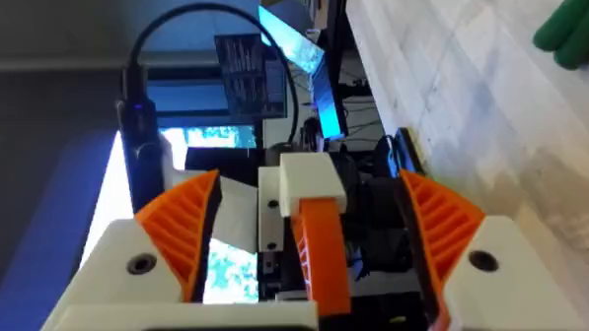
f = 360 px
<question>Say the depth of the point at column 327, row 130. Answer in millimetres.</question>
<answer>1160 mm.</answer>
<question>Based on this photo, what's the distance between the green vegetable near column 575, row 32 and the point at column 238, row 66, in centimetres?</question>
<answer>198.3 cm.</answer>
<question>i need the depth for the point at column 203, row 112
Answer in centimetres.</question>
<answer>371.9 cm.</answer>
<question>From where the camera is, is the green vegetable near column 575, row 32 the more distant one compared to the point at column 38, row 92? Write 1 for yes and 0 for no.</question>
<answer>0</answer>
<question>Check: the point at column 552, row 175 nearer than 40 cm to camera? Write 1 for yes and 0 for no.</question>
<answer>1</answer>
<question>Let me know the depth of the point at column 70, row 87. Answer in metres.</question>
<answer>3.636 m.</answer>
